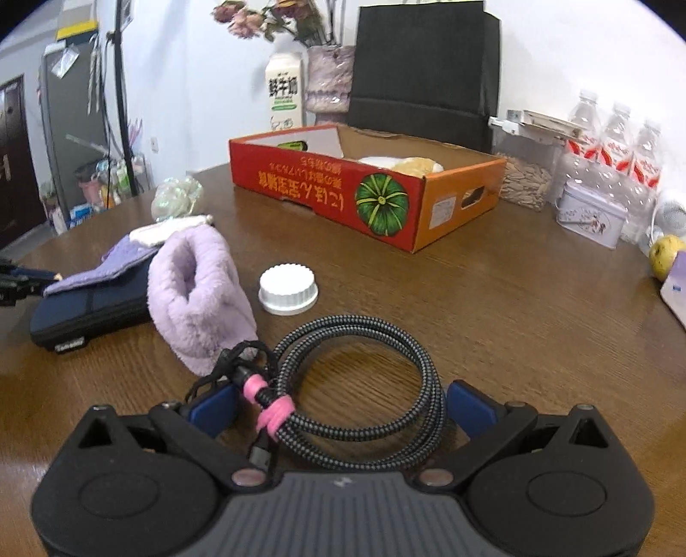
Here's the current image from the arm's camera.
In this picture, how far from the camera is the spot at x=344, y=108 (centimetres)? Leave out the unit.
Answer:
52.3
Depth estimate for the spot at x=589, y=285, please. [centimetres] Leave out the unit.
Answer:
25.1
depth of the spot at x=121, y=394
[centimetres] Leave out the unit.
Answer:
14.8
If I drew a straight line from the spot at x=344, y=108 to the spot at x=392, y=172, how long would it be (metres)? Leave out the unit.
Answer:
0.392
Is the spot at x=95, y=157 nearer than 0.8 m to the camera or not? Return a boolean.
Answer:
False
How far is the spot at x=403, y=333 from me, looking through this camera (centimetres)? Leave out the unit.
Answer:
16.7
